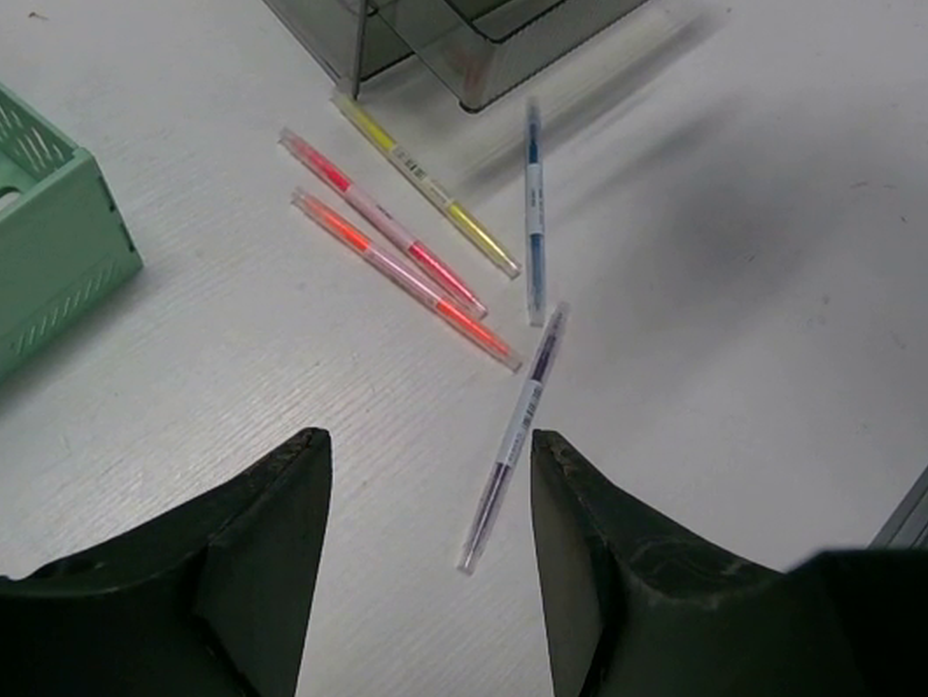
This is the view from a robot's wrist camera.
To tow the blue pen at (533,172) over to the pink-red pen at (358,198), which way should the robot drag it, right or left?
left
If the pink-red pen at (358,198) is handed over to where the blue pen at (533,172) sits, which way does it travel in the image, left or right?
right
